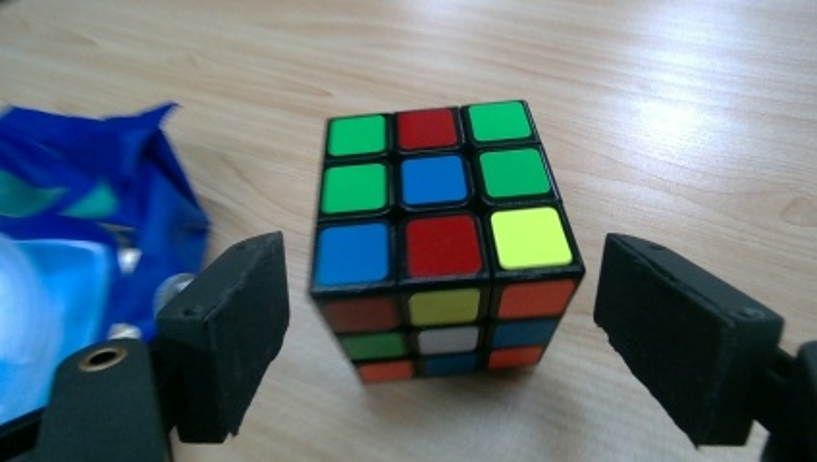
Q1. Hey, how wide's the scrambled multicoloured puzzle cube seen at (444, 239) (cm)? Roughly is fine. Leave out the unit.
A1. 5

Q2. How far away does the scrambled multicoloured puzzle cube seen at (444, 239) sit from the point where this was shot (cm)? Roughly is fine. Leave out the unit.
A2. 8

